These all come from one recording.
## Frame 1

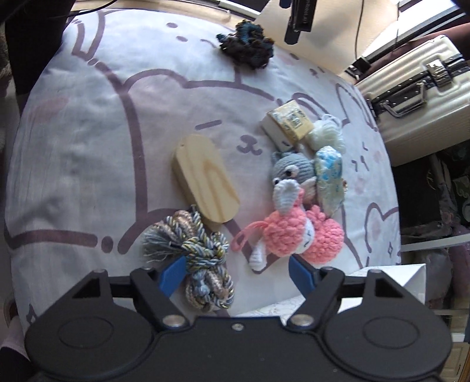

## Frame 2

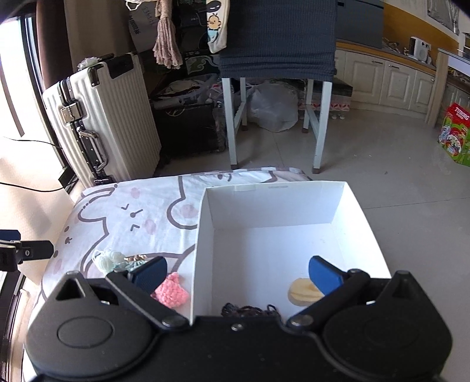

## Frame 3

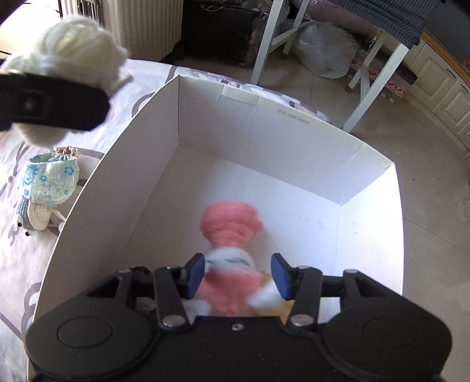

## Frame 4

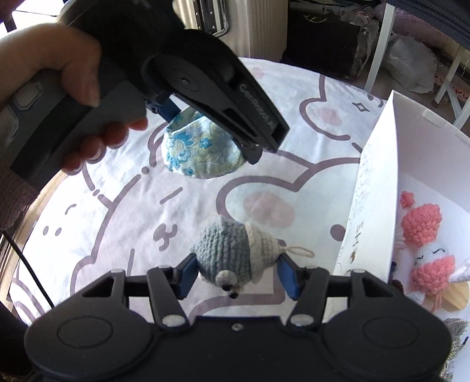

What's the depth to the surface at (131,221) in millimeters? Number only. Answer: 252
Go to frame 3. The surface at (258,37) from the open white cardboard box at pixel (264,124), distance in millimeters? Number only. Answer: 605
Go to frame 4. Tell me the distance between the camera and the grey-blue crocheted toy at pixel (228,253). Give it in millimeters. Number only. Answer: 111
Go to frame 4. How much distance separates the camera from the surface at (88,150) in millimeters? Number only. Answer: 80
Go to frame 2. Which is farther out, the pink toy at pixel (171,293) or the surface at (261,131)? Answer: surface at (261,131)
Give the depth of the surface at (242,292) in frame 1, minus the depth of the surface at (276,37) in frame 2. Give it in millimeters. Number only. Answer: -265
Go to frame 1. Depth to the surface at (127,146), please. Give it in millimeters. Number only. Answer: 188
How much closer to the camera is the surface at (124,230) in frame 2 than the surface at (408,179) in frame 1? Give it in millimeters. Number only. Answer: 221
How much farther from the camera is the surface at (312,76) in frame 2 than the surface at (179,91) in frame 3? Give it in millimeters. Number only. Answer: 355
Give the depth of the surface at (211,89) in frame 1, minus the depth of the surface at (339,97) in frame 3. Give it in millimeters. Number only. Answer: -497
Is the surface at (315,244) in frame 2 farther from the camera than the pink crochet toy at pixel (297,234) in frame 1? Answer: yep
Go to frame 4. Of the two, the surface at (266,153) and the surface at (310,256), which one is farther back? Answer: surface at (266,153)
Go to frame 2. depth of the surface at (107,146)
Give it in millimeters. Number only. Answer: 531
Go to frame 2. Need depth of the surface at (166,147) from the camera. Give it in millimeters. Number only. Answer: 925
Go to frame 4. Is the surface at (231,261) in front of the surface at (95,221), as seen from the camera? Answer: yep
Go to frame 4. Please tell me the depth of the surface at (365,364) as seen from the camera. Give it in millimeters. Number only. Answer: 35
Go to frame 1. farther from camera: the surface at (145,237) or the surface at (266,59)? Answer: surface at (266,59)
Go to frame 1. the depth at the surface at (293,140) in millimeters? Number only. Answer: 260
